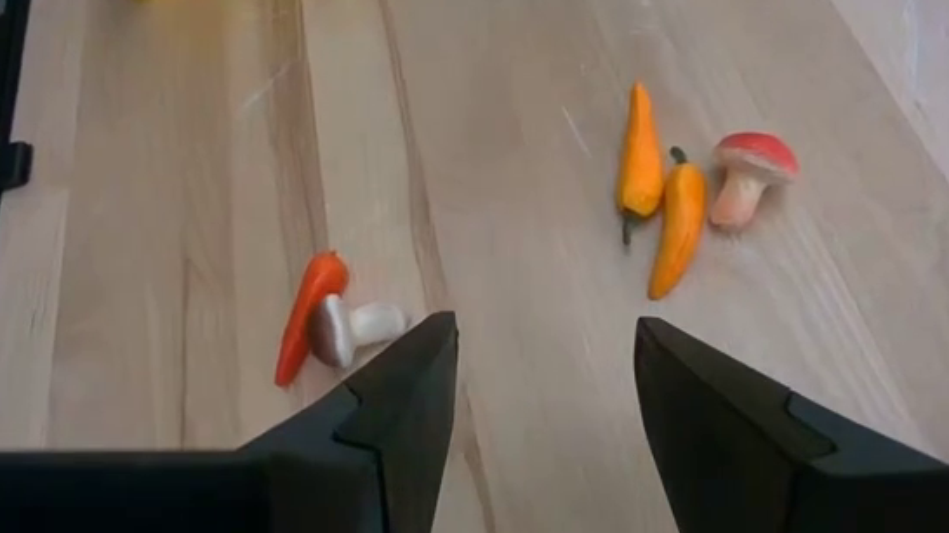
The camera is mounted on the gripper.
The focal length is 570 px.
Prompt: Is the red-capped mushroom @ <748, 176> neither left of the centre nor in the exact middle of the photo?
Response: Yes

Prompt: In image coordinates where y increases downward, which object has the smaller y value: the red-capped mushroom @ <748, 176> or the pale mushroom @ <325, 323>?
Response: The red-capped mushroom

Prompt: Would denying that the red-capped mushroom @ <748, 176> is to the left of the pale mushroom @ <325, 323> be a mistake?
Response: No

